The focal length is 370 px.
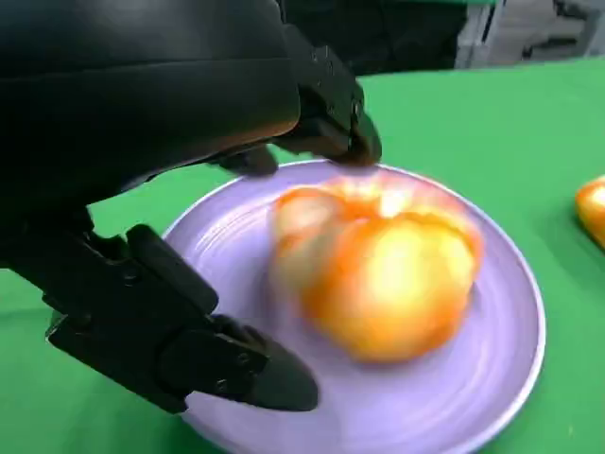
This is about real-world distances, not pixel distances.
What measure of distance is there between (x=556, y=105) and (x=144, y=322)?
485mm

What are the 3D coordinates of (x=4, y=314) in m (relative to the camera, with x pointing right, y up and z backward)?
(-0.168, -0.048, -0.203)

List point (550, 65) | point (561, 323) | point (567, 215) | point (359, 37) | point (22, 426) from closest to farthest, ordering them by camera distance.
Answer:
point (22, 426)
point (561, 323)
point (567, 215)
point (550, 65)
point (359, 37)

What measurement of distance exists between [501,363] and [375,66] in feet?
2.466

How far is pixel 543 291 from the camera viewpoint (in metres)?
0.209

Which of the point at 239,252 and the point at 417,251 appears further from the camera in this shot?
the point at 239,252

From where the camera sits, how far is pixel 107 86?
0.187 ft

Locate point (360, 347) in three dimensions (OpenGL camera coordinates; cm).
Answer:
(2.3, -5.1, -15.9)

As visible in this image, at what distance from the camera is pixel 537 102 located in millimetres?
422

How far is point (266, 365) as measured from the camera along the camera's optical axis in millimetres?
99

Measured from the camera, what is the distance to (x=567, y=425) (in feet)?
0.504

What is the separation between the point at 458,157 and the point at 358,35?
0.549m

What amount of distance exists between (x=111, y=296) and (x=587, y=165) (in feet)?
1.219

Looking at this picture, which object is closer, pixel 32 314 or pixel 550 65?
pixel 32 314

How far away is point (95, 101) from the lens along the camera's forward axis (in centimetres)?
5.6

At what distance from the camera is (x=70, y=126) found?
0.055 m

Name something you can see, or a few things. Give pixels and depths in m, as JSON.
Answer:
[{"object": "bread", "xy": [378, 270], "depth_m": 0.154}, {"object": "plate", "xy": [501, 379], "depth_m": 0.156}]

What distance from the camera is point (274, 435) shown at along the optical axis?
0.144m
